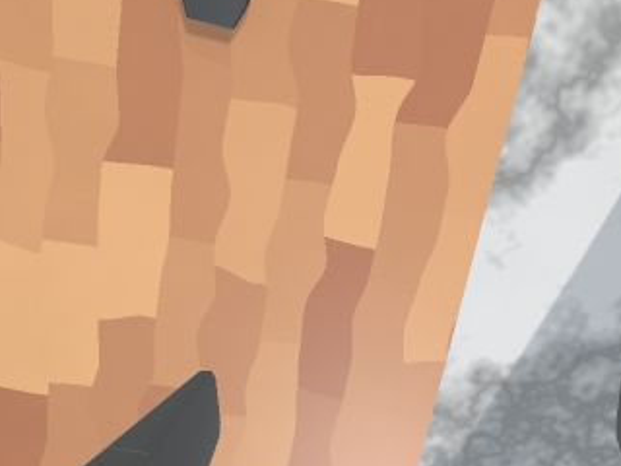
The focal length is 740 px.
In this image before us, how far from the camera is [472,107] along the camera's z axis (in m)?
0.181

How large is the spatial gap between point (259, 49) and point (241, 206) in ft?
0.131

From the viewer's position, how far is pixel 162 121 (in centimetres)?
19.1

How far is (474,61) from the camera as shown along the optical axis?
0.582ft

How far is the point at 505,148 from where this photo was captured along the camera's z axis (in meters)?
0.184

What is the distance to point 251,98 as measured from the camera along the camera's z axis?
18.7 centimetres

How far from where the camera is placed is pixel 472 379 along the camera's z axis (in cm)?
20.9

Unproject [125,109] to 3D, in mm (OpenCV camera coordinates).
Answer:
(-44, -30, 191)

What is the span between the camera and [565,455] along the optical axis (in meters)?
0.215

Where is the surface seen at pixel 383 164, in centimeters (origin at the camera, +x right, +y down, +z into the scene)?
(1.9, -1.8, 18.9)

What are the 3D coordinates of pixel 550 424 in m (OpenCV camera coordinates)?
(0.072, 0.058, 0.212)

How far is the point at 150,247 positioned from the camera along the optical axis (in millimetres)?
203

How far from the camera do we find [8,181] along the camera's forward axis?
20.1 centimetres
